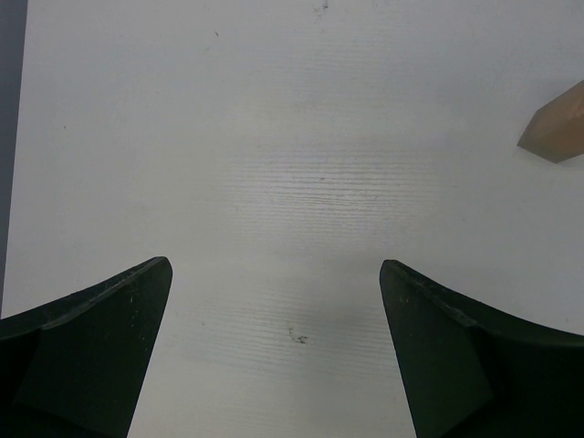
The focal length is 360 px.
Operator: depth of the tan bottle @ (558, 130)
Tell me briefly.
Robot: The tan bottle @ (558, 130) sits about 222 millimetres away.
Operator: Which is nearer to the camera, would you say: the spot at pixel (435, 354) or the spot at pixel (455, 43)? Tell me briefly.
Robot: The spot at pixel (435, 354), I think.
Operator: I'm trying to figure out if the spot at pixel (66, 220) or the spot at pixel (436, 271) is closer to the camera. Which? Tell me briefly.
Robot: I'd say the spot at pixel (436, 271).
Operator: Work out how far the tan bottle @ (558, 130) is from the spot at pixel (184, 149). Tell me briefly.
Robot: Roughly 274 millimetres.
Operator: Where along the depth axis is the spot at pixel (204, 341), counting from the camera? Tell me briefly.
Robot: Approximately 300 millimetres.
